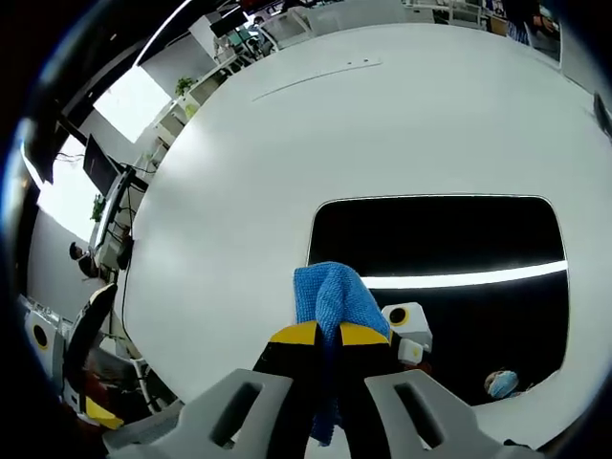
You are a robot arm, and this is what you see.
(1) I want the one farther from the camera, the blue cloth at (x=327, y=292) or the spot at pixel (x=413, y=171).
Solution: The spot at pixel (x=413, y=171)
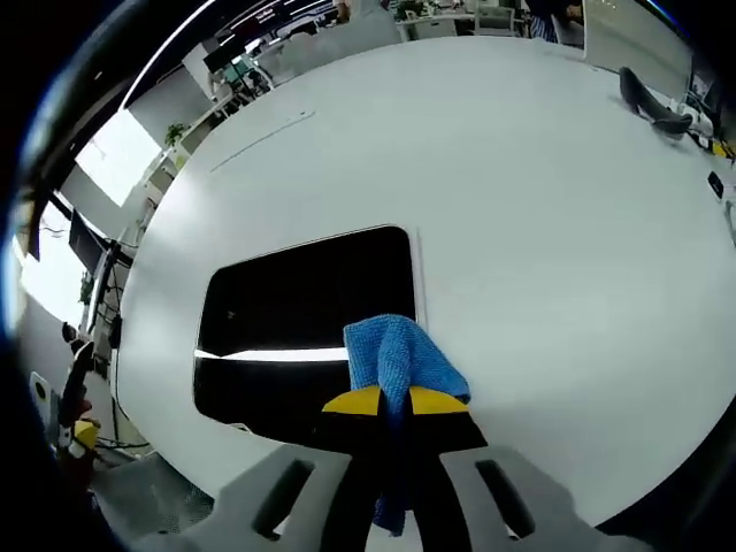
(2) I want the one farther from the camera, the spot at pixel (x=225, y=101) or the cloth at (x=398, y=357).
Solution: The spot at pixel (x=225, y=101)
